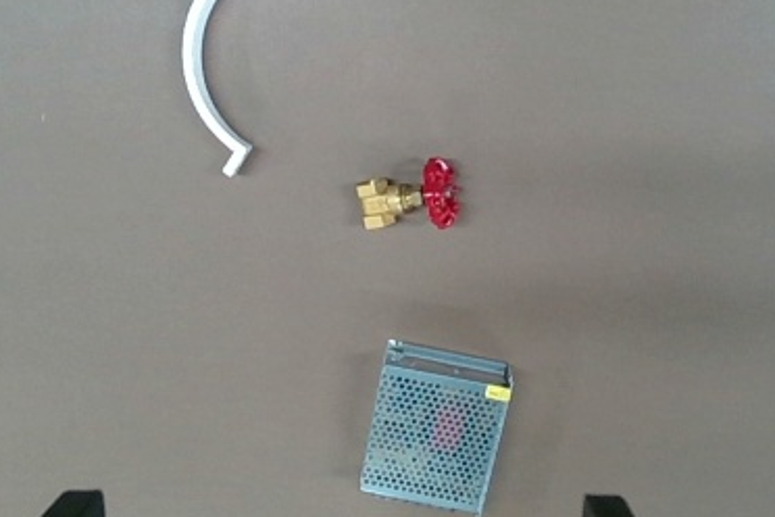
> the perforated metal box how wide
[cm] No need to be exact. Spell it out.
ten centimetres
> What's the depth to the perforated metal box? [cm] No need to be exact. Spell it out.
sixty-two centimetres
